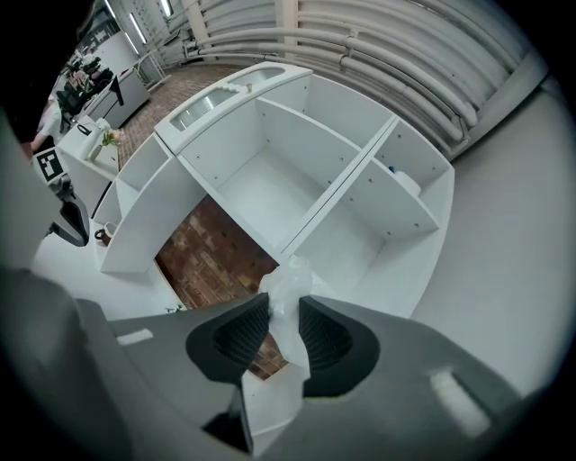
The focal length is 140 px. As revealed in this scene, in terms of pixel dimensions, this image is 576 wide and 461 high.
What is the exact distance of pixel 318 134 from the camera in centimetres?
32.8

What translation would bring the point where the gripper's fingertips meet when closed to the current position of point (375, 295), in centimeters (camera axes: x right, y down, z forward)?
(25.6, 13.3, 20.6)

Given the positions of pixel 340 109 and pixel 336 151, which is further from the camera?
pixel 340 109

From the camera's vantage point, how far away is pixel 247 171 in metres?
0.551

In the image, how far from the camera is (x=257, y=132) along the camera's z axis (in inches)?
18.83

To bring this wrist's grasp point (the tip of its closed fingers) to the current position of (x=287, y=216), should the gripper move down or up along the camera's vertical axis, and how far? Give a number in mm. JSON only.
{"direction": "up", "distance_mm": 98}

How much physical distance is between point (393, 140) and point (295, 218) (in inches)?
19.91

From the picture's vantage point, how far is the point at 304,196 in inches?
20.39

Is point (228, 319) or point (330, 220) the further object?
point (330, 220)

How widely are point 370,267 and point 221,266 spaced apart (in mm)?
591

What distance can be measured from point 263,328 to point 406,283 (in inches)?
13.42

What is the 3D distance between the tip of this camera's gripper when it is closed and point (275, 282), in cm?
1.4

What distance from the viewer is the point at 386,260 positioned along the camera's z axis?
1.238 feet

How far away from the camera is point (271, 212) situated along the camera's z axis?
511 millimetres

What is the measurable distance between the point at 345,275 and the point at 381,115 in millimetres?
621

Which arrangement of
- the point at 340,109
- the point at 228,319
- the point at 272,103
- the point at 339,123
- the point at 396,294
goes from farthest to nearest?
the point at 339,123 → the point at 340,109 → the point at 272,103 → the point at 396,294 → the point at 228,319

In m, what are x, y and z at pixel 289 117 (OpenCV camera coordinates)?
(0.011, -0.331, 0.338)

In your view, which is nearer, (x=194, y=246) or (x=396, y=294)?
(x=396, y=294)

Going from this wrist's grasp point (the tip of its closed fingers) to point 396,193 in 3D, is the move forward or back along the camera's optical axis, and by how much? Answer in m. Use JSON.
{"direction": "forward", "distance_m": 0.177}

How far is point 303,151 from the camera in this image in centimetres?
43.0

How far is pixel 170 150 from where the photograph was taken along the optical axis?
30.2 cm

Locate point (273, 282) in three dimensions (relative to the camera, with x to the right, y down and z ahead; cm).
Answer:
(-1.2, 5.0, 12.1)

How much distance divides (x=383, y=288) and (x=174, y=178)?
696mm

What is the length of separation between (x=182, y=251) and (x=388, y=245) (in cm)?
88.1

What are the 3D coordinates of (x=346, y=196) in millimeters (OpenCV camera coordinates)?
(220, -114, 456)

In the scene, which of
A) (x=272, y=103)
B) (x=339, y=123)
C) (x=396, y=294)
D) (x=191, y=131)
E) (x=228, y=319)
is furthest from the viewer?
(x=339, y=123)

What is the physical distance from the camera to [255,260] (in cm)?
54.2
